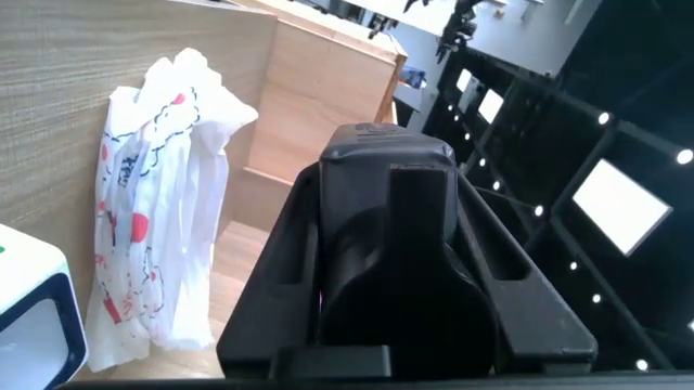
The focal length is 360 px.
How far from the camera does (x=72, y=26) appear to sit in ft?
0.76

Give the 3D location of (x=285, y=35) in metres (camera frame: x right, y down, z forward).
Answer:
(-0.120, -0.314, 0.697)

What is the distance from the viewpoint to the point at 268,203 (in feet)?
2.71

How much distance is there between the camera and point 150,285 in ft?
1.12

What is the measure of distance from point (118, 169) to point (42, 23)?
0.12 meters

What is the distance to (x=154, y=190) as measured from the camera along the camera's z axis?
309 millimetres

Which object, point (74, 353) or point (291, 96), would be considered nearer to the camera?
point (74, 353)

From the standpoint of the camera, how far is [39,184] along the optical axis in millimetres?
253

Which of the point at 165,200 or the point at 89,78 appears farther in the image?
the point at 165,200

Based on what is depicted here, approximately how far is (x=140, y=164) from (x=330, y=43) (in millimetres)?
504

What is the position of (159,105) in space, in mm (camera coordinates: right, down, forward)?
(-164, -78, 310)

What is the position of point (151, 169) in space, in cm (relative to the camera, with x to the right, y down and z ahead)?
(-16.8, -2.1, 30.3)

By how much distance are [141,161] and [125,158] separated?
12mm

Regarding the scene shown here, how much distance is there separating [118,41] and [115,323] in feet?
0.93

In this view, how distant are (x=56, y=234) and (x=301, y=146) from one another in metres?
0.54

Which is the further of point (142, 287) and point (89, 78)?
point (142, 287)

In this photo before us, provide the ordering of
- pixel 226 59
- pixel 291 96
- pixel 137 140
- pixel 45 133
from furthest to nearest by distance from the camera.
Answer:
pixel 291 96 → pixel 226 59 → pixel 137 140 → pixel 45 133

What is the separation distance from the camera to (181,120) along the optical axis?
31.2 cm

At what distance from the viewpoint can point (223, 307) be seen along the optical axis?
629 mm

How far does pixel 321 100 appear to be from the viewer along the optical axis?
0.74m

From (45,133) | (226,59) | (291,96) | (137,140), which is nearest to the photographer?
(45,133)

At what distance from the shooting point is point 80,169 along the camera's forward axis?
29.0 centimetres

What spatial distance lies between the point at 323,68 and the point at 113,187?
1.665 ft
